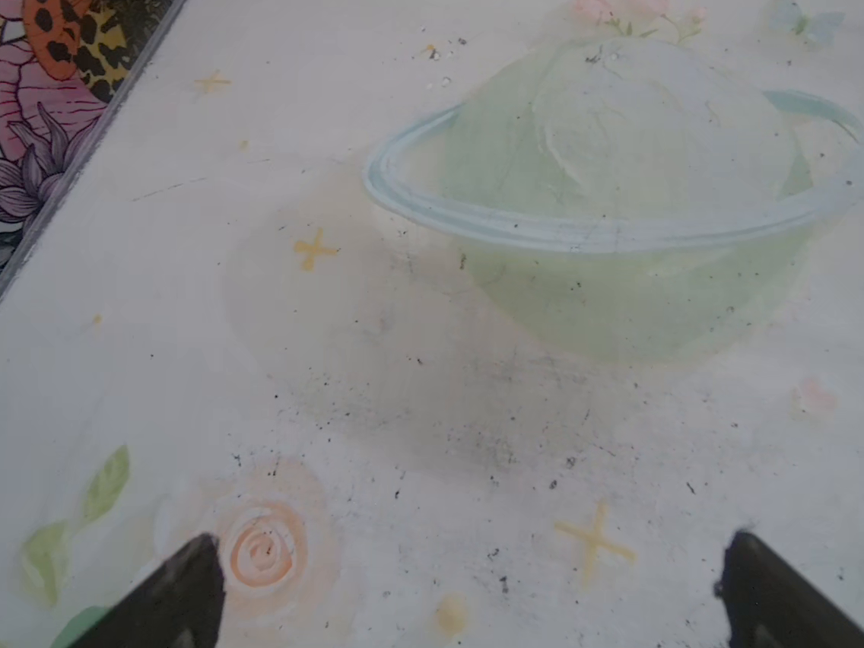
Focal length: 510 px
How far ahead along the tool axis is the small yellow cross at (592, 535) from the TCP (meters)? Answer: 0.083 m
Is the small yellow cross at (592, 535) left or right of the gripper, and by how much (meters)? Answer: right: 0.050 m
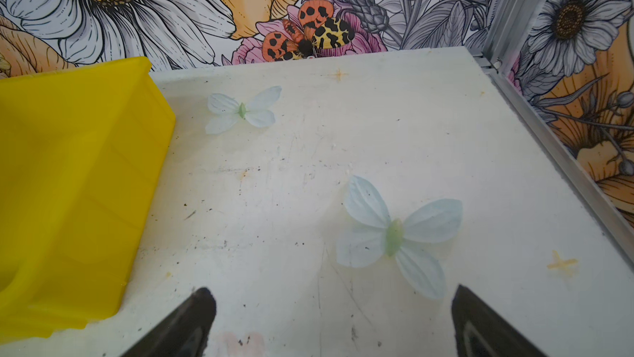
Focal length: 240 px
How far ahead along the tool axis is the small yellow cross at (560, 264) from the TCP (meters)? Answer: 0.064 m
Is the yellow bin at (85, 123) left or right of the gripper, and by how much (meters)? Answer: left: 0.296 m
